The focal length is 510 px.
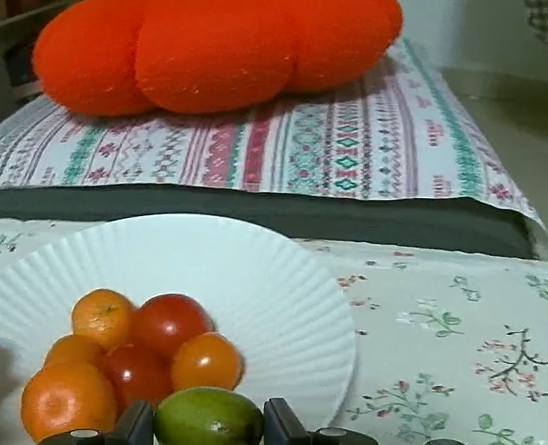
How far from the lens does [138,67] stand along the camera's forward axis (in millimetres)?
378

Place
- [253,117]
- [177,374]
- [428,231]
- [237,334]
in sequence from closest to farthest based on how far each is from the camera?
[177,374] → [237,334] → [428,231] → [253,117]

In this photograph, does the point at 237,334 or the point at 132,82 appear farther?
the point at 132,82

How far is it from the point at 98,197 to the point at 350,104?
22.4 cm

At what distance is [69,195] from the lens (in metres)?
0.398

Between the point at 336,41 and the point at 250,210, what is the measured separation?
0.151 m

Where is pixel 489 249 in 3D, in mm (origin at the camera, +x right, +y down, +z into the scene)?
(161, 16, 358)

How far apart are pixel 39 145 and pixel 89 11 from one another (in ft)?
0.441

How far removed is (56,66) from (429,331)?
0.365 metres

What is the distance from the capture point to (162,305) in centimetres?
25.0

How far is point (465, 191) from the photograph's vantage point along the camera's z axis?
346mm

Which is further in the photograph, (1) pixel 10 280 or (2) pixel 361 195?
(2) pixel 361 195

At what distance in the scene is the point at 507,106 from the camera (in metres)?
1.655

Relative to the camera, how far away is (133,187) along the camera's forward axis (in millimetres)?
391

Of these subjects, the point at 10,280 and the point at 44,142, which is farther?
the point at 44,142

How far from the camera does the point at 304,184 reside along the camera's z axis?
37.3 centimetres

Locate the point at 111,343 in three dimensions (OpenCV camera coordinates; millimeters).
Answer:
(-82, 61, 246)

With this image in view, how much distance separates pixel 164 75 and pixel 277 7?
0.101 metres

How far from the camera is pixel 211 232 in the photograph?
311 millimetres

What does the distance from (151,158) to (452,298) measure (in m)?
0.245

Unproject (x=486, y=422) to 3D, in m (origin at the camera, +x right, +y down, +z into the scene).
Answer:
(0.110, 0.096, 0.229)

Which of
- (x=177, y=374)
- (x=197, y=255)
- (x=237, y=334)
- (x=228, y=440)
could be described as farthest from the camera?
(x=197, y=255)

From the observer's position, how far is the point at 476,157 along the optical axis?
1.212ft
